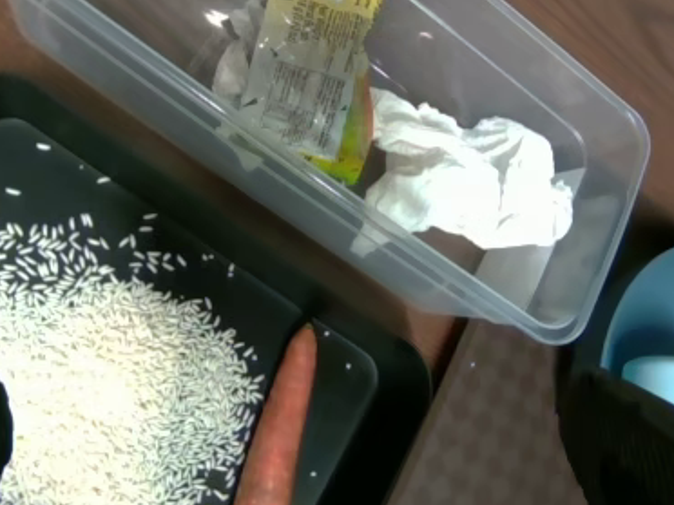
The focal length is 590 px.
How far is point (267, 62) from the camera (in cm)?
27.1
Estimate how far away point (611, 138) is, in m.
0.30
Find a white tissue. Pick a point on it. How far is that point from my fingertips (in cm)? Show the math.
Where the fingertips would meet: pixel (276, 400), depth ≈ 9.5 cm
White tissue: pixel (464, 183), depth ≈ 30.5 cm
Ahead = object depth - fingertip depth = 30.5 - 9.5 = 21.0 cm
Right of the fingertips ≈ 9.5 cm
Down from the fingertips ≈ -3.8 cm
Distance = sqrt(ahead^2 + right^2 + down^2) = sqrt(21.0^2 + 9.5^2 + (-3.8)^2) = 23.4 cm
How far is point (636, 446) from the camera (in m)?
0.07
